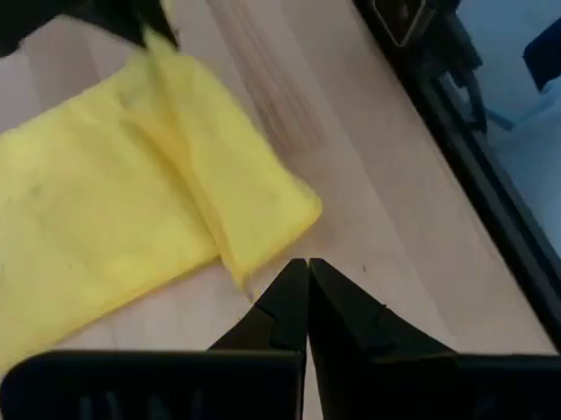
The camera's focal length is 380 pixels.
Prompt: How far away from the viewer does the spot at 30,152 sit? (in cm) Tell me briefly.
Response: Measured from the camera, the spot at 30,152 is 26.1 cm away.

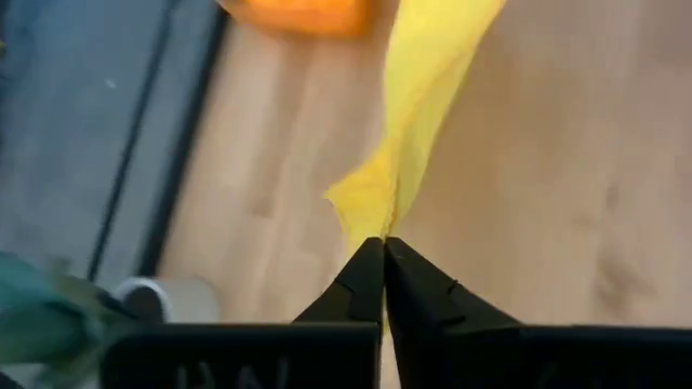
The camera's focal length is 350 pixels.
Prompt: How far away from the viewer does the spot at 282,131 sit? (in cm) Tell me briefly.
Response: Measured from the camera, the spot at 282,131 is 43.3 cm away.

